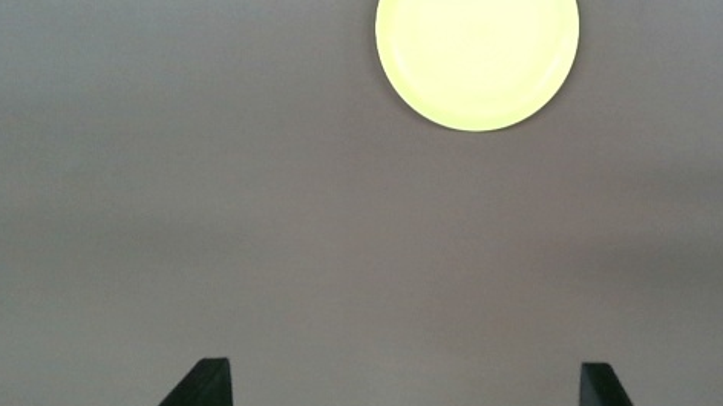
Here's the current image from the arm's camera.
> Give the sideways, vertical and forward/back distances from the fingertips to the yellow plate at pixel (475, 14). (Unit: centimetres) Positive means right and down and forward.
[3.7, -15.0, 40.3]
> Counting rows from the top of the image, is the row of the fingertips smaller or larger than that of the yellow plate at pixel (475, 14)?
larger
